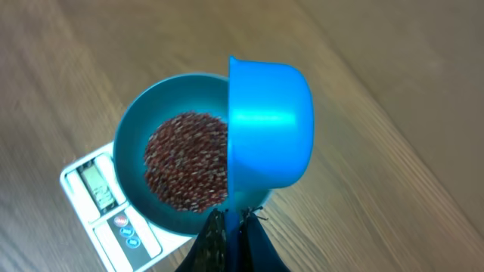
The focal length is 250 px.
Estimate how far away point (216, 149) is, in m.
0.305
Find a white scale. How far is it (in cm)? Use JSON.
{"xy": [133, 244], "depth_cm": 28.3}
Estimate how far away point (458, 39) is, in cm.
30.6
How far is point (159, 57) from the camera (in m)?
0.376
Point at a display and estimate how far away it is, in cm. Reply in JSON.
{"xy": [98, 186], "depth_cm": 29.4}
